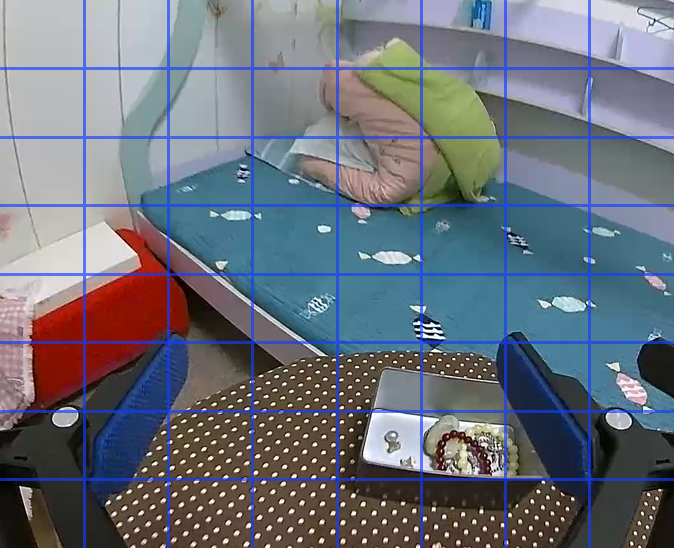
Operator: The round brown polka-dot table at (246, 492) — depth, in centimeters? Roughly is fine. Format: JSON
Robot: {"value_cm": 29}
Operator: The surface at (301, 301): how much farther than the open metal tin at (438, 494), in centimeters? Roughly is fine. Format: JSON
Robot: {"value_cm": 66}
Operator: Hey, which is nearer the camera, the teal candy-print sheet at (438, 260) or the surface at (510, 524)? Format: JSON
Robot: {"value": "surface at (510, 524)"}
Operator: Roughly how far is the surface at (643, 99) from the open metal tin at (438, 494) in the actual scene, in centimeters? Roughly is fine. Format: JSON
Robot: {"value_cm": 148}
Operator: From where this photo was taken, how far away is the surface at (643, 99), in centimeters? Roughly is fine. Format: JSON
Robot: {"value_cm": 100}
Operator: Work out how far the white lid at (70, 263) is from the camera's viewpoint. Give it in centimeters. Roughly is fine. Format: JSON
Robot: {"value_cm": 102}
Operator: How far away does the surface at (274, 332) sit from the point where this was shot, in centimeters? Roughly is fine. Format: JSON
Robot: {"value_cm": 92}
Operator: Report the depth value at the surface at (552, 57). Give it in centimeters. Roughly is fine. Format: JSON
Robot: {"value_cm": 116}
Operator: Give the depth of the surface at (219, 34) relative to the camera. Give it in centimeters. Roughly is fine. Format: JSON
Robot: {"value_cm": 124}
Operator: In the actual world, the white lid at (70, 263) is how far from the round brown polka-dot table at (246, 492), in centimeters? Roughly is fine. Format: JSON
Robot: {"value_cm": 106}
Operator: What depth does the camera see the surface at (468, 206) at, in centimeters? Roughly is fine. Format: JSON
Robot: {"value_cm": 135}
